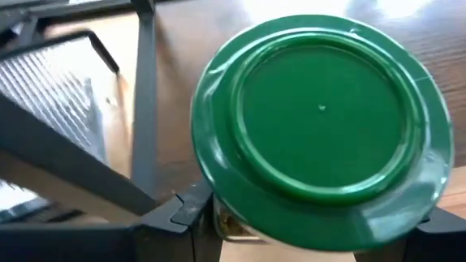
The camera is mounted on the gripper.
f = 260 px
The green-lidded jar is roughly 63 millimetres across.
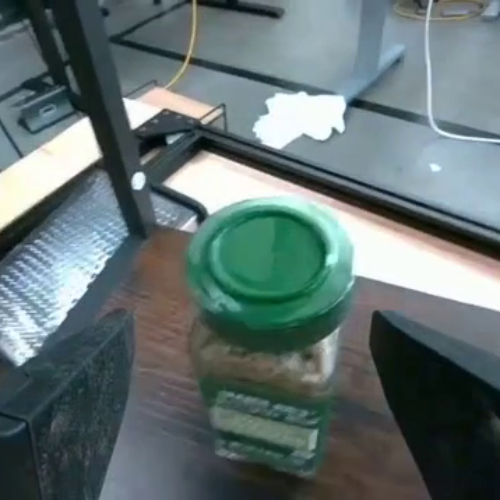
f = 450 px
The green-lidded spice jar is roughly 41 millimetres across.
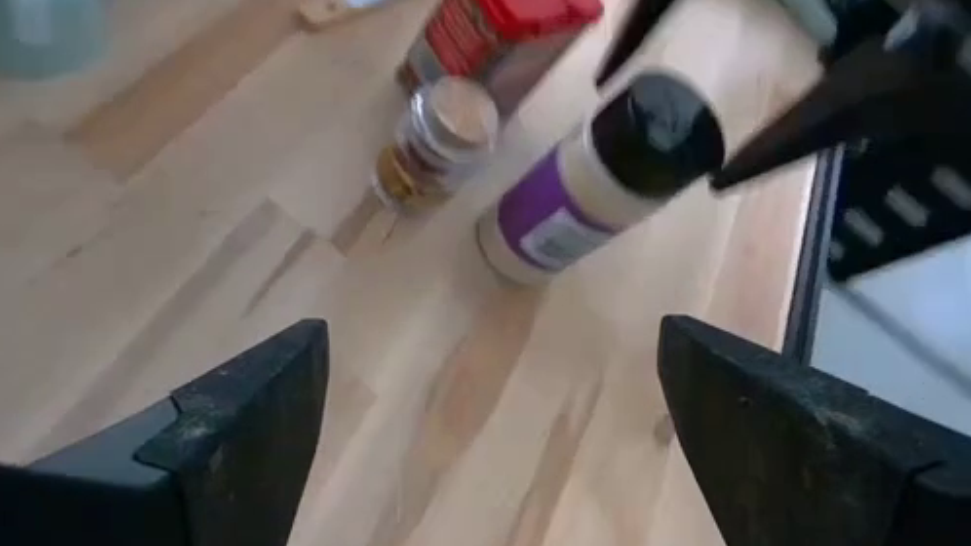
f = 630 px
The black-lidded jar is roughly 43 millimetres across.
